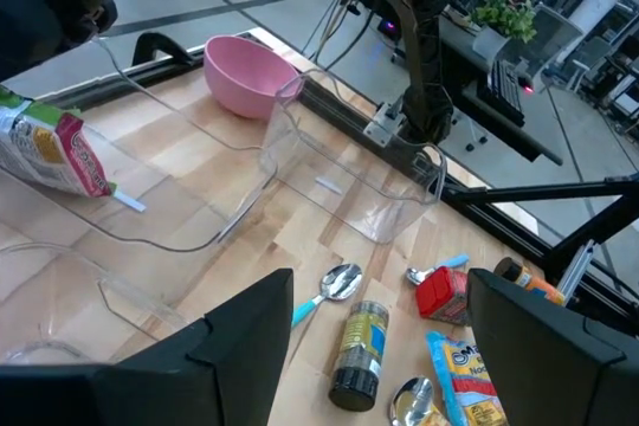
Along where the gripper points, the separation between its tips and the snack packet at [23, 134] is 203mm.
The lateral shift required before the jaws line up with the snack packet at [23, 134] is 266mm left.
